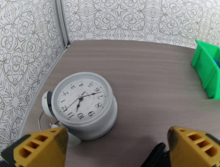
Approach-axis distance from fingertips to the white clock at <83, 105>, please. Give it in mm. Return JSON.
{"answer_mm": 72}
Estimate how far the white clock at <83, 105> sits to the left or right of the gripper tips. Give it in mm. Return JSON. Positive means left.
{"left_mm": 50}
